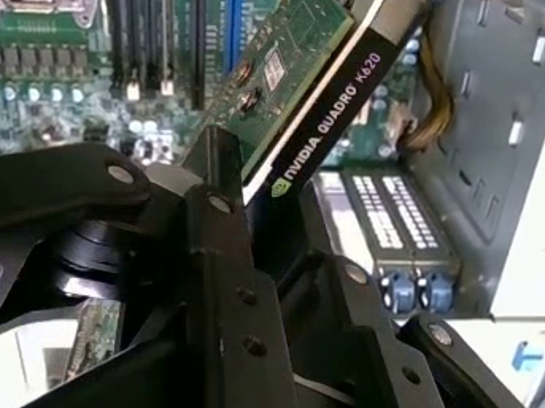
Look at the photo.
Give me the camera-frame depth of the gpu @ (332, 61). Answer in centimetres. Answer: 13.0 cm
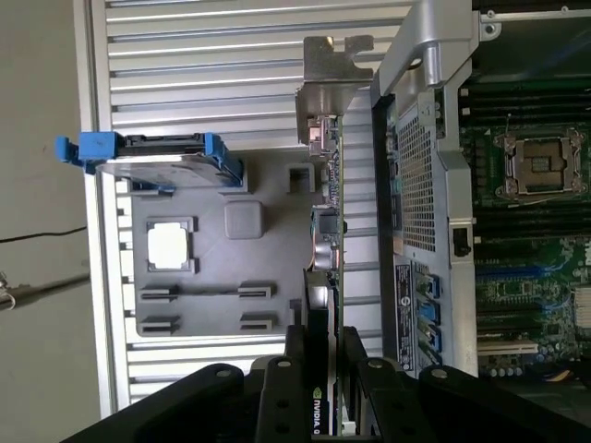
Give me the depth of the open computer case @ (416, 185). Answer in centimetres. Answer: 31.2 cm
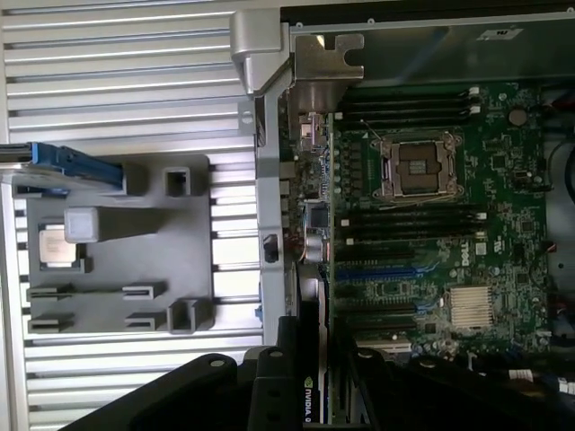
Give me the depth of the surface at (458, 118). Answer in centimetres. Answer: 39.0 cm
